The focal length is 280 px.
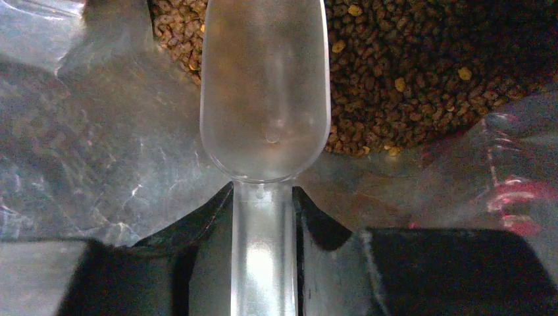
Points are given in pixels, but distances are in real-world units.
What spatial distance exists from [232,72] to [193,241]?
7.8cm

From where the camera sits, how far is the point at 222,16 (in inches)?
4.88

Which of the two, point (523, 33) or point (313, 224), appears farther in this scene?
point (523, 33)

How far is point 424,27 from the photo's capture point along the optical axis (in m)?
0.193

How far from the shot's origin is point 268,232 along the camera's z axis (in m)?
0.118

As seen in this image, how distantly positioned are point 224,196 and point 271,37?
0.237 ft

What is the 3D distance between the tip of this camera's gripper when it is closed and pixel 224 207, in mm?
41

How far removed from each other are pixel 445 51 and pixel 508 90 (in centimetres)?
5.6

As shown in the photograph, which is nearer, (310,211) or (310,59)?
(310,211)

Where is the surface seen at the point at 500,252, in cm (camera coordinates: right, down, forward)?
(2.6, 1.1, 3.3)

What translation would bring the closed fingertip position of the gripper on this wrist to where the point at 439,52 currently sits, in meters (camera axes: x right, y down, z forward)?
(0.122, -0.092, 0.049)

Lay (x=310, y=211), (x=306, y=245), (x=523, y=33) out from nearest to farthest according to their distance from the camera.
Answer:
(x=306, y=245) < (x=310, y=211) < (x=523, y=33)

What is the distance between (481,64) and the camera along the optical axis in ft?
0.651

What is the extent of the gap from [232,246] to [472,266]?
10.0 centimetres

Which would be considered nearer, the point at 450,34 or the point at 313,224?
the point at 313,224

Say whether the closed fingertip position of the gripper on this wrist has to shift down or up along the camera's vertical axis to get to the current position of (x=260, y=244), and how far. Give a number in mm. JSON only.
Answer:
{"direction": "down", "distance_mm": 19}

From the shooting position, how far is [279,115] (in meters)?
0.123

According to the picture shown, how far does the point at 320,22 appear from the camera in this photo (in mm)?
123

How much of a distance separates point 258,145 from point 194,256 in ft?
0.200

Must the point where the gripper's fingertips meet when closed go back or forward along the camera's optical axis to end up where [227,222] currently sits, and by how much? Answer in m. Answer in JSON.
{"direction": "back", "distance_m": 0.037}

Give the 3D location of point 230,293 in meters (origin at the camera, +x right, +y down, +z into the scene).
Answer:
(-0.019, 0.058, 0.119)

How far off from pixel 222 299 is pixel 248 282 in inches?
0.53

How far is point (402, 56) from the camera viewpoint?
203 mm

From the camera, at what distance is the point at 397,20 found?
0.194 metres

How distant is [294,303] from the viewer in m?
0.115

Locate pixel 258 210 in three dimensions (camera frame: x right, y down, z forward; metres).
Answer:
(-0.007, 0.023, 0.120)

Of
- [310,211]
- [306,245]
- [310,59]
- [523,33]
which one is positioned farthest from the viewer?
[523,33]
